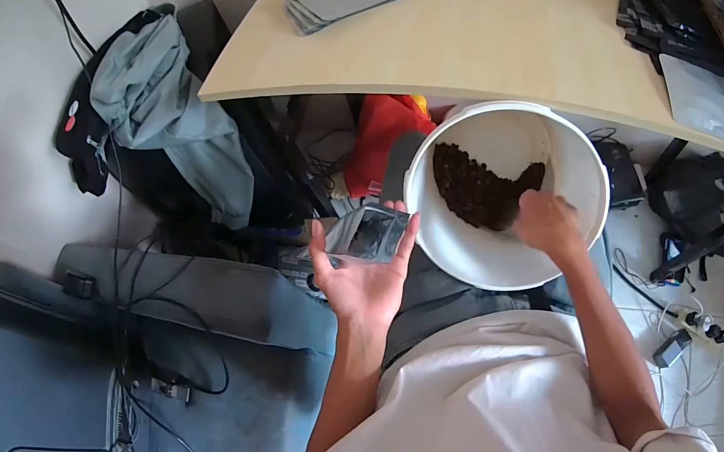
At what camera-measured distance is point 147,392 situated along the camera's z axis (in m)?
0.591

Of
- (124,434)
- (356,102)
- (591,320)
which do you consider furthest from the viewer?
(356,102)

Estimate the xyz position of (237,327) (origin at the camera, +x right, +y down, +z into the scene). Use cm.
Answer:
(-19.2, 14.6, 54.0)

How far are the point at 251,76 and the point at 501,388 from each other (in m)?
0.465

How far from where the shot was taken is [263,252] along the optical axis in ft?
3.123

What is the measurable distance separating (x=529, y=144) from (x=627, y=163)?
665 millimetres

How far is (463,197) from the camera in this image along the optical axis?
1.978ft

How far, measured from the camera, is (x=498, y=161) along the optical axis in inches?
24.43

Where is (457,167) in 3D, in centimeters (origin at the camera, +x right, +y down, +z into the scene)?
(15.7, -10.0, 62.0)

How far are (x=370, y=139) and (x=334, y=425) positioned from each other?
78.8cm

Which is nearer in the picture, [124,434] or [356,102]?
[124,434]

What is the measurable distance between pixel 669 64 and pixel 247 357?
779 mm

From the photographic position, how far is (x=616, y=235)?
0.975 meters

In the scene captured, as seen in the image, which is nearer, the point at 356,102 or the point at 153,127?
the point at 153,127

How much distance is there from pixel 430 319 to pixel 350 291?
14.3 cm

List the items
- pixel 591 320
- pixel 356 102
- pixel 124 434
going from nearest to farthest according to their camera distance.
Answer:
pixel 591 320, pixel 124 434, pixel 356 102

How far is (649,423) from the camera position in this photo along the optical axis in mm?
257

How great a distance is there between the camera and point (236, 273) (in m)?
0.548

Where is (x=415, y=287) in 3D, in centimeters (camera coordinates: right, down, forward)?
(7.0, 8.2, 49.4)

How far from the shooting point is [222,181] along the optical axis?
0.722m

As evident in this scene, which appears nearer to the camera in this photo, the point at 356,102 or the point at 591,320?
the point at 591,320

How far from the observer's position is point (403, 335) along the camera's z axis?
1.573 ft

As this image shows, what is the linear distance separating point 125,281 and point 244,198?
1.002 feet
